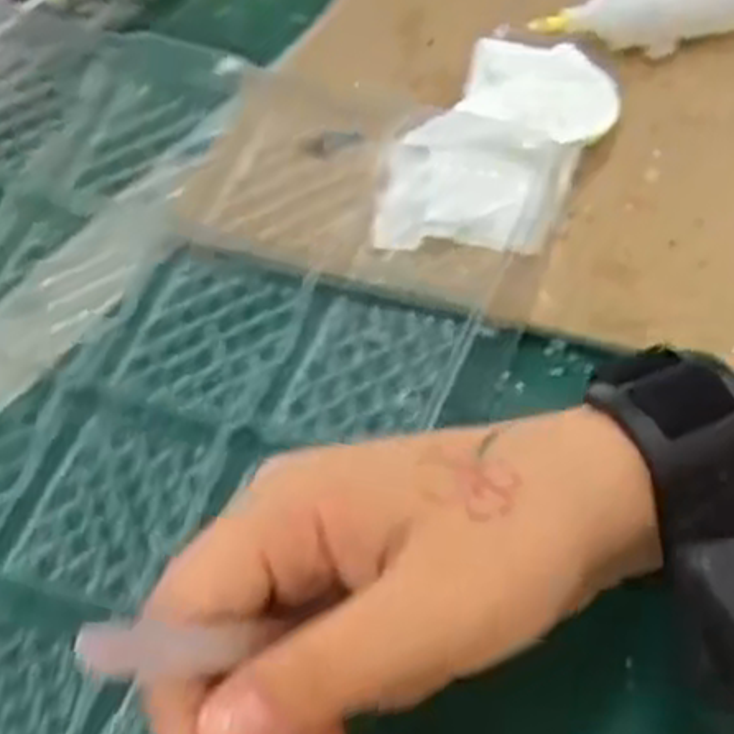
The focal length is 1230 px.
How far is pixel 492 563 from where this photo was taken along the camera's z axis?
0.849 ft

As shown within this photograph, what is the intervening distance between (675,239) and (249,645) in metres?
0.246

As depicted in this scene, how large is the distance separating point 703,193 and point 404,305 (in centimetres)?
12.0

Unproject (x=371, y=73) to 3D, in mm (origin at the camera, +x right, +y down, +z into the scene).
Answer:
(2, -122, 527)

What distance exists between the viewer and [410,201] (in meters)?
0.455

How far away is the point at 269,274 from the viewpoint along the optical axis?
1.475ft

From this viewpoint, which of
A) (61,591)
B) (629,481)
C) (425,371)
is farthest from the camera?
(425,371)

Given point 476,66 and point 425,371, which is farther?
point 476,66

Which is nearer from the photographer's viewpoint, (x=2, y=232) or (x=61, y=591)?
(x=61, y=591)

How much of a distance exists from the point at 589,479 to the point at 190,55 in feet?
0.889

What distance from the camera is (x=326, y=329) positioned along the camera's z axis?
0.430 m

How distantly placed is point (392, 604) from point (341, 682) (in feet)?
0.063

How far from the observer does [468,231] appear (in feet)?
1.464

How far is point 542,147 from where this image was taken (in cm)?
46.1

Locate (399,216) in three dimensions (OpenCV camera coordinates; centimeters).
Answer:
(1.2, -5.4, 45.3)

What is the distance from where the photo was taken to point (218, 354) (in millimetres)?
418

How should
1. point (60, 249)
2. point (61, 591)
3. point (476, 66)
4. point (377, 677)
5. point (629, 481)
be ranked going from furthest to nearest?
point (476, 66) → point (60, 249) → point (61, 591) → point (629, 481) → point (377, 677)

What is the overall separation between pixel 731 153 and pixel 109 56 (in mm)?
238

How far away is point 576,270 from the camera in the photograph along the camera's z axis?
43.0 centimetres

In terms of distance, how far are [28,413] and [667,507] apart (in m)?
0.221

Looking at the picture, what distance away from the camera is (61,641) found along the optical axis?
36.3 centimetres

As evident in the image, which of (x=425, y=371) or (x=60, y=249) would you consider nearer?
(x=425, y=371)

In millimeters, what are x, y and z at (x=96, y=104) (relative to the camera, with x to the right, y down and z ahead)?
(-103, -100, 490)
